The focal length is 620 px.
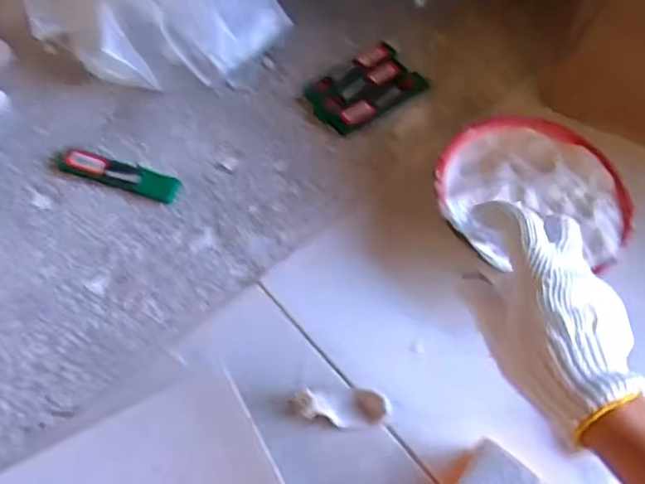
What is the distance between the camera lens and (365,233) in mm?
570

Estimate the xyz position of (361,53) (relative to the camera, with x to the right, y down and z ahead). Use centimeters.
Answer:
(4.2, -20.6, 67.8)

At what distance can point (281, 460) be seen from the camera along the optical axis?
1.522 ft

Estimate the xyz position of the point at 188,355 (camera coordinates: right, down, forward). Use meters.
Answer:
(-0.107, 0.091, 0.498)

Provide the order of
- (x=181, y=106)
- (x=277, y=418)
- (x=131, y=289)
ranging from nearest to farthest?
(x=277, y=418)
(x=131, y=289)
(x=181, y=106)

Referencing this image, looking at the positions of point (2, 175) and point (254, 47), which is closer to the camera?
point (2, 175)

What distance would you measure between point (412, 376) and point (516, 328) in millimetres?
142

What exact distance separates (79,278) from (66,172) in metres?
0.11

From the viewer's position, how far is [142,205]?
568mm

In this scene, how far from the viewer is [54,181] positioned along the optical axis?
22.74 inches

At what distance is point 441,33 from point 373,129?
0.16 meters

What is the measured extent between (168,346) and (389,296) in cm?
19.0

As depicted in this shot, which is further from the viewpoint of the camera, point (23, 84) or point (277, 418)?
point (23, 84)

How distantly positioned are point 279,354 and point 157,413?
0.10 meters

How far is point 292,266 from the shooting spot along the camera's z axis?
1.795ft

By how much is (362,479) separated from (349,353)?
98 mm

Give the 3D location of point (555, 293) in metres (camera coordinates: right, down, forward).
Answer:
(0.138, 0.031, 0.367)

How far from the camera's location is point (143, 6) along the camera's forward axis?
0.62 m

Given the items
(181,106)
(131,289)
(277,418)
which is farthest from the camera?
(181,106)

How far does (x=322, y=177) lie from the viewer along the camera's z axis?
596 mm

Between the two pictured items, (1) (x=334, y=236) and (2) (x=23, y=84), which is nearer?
(1) (x=334, y=236)

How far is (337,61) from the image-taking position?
2.237 feet

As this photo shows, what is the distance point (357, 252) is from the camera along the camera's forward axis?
561 mm
